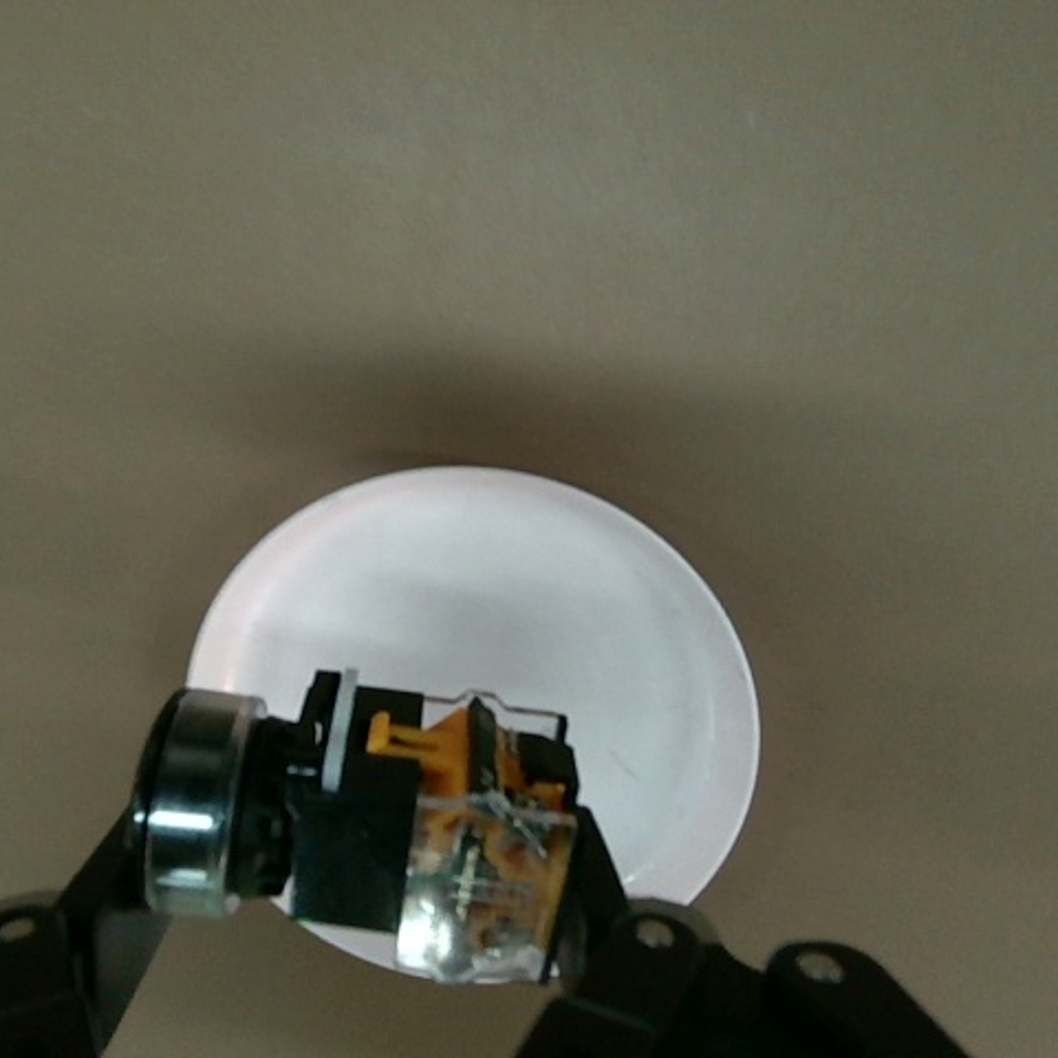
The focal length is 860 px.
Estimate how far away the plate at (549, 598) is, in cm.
26.7
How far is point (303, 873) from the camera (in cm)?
12.5
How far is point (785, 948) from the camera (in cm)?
10.8
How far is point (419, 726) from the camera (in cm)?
13.6
